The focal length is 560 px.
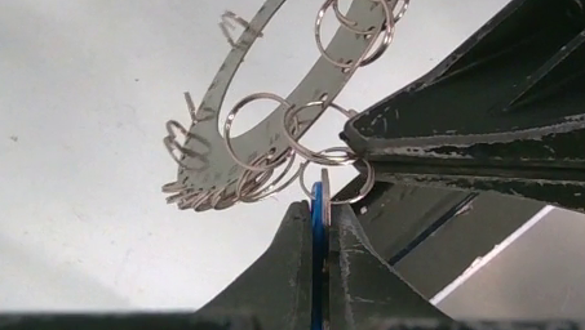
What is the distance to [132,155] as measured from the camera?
0.40 m

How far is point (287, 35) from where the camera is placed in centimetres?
38.1

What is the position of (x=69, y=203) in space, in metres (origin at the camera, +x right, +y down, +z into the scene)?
(-0.158, 0.027, 0.407)

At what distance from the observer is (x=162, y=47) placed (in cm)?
37.0

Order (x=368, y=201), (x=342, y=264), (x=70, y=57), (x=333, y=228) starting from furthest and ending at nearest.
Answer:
(x=368, y=201) → (x=70, y=57) → (x=333, y=228) → (x=342, y=264)

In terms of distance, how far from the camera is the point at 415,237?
466 millimetres

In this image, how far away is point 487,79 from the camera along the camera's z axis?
0.14 m

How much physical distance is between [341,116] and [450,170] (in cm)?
27.7

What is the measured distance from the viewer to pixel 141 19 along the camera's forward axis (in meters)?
0.36

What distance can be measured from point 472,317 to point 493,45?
0.42 m

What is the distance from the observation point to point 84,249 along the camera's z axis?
1.395ft

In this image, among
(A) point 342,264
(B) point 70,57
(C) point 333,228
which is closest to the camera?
(A) point 342,264

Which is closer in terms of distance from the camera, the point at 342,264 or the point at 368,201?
the point at 342,264

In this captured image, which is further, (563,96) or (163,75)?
(163,75)

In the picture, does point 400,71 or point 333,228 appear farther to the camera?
point 400,71

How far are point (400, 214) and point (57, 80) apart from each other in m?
0.27

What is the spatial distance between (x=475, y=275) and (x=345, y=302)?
44.9 centimetres

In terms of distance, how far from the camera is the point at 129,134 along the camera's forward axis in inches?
15.45

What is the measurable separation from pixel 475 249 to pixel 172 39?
1.009 feet

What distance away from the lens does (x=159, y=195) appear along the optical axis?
0.42 meters

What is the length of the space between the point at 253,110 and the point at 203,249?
12.2cm

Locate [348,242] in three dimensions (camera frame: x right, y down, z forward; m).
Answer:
(0.011, 0.015, 0.109)

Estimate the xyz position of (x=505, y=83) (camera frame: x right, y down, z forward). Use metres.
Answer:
(0.055, -0.021, 0.140)
